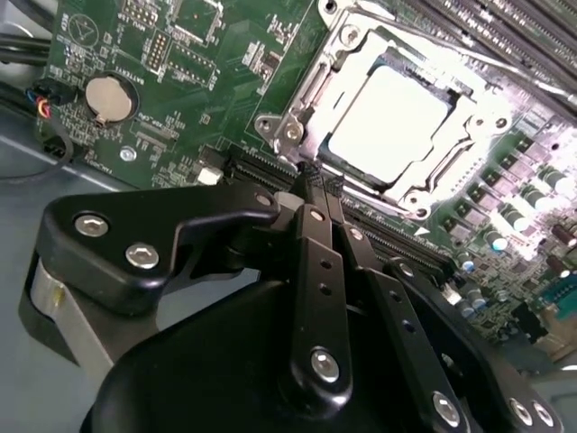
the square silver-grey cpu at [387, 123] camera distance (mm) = 157
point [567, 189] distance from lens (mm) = 180
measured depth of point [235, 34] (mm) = 148
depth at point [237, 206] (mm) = 103
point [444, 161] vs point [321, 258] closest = point [321, 258]
